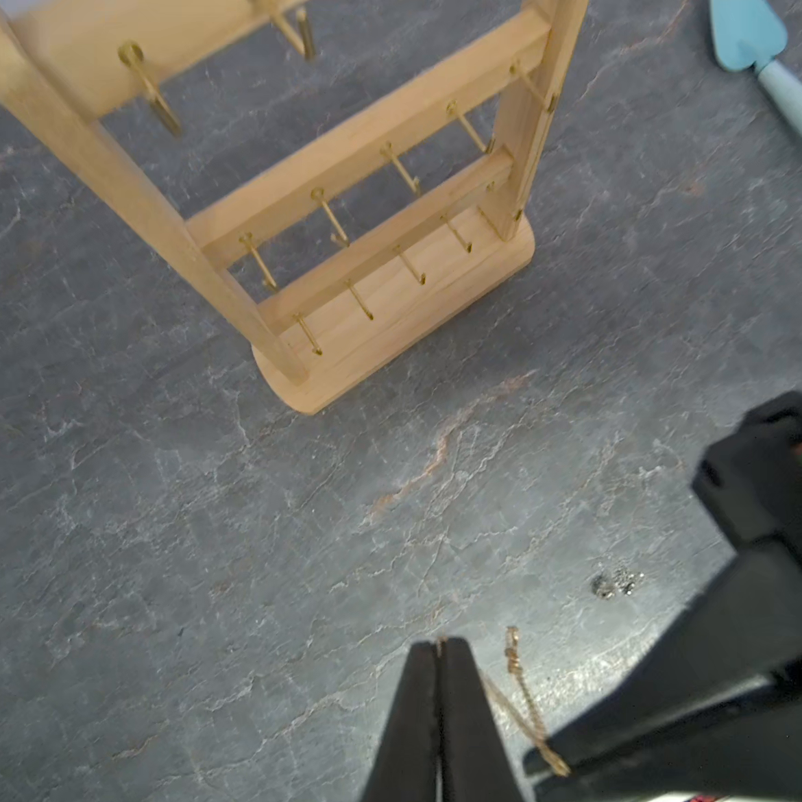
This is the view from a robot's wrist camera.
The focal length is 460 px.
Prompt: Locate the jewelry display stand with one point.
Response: (390, 335)

